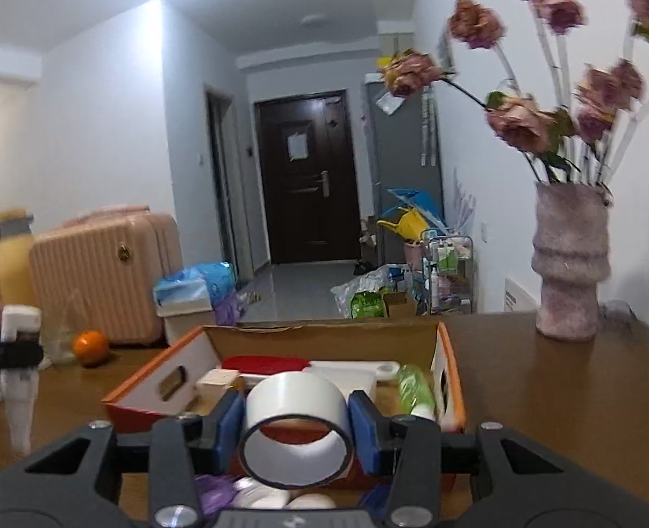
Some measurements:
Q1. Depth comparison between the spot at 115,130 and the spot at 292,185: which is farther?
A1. The spot at 292,185 lies farther out.

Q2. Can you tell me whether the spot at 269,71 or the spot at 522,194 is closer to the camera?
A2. Going with the spot at 522,194.

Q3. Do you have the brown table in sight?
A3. yep

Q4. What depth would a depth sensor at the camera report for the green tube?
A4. It's roughly 0.40 meters from the lens.

